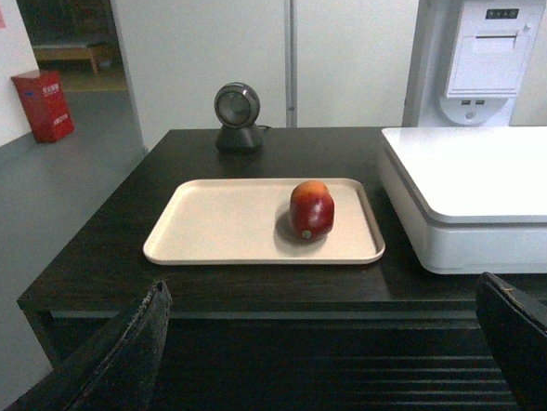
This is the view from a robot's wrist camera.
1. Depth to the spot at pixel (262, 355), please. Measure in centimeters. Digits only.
42.5
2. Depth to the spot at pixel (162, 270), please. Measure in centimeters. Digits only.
45.0
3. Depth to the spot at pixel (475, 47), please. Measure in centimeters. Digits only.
57.4
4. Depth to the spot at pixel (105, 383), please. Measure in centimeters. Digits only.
7.2
